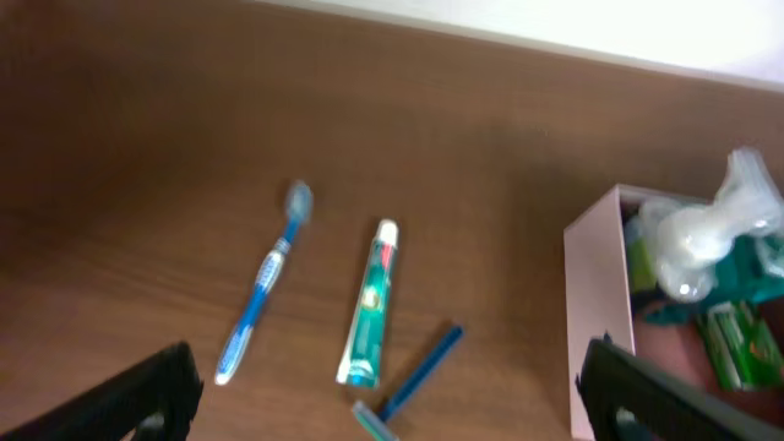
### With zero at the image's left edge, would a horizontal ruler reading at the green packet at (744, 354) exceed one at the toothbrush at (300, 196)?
yes

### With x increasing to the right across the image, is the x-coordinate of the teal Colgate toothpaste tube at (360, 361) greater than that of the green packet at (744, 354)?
no

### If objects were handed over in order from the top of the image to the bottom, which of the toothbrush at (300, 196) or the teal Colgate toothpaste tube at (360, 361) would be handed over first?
the toothbrush

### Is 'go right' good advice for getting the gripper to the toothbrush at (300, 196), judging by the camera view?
no

